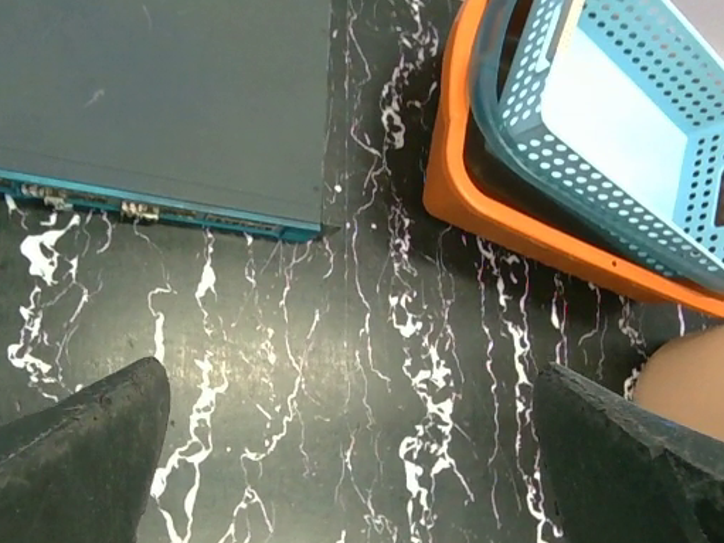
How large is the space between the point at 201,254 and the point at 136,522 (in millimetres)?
404

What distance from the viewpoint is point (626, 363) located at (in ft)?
2.260

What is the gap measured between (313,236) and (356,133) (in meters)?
0.127

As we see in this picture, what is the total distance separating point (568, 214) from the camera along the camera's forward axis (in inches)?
21.90

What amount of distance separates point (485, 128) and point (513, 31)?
114 mm

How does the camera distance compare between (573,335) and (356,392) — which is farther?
(573,335)

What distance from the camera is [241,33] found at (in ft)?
1.734

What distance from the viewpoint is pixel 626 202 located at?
525 mm

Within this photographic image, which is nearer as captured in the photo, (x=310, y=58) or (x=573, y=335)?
(x=310, y=58)

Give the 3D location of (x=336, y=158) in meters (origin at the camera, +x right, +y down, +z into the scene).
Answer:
(-0.024, -0.108, 0.591)

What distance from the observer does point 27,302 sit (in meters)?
0.449

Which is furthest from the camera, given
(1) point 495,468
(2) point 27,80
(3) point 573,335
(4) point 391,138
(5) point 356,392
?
(3) point 573,335

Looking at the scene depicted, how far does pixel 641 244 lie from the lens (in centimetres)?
56.0

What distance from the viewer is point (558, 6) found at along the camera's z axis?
52.2cm

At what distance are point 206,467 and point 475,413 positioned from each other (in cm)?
25.9

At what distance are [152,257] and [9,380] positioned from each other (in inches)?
5.42

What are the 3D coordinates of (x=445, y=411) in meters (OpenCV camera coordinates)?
(0.079, 0.133, 0.576)

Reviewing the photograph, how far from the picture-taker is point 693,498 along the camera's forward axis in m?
0.077

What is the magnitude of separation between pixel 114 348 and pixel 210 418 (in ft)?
0.304

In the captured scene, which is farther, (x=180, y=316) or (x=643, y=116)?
(x=643, y=116)

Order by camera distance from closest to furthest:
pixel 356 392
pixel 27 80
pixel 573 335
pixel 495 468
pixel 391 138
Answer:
pixel 27 80
pixel 356 392
pixel 495 468
pixel 391 138
pixel 573 335

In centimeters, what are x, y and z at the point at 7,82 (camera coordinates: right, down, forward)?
(-25.4, -13.5, 43.9)

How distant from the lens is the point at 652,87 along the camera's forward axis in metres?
0.675
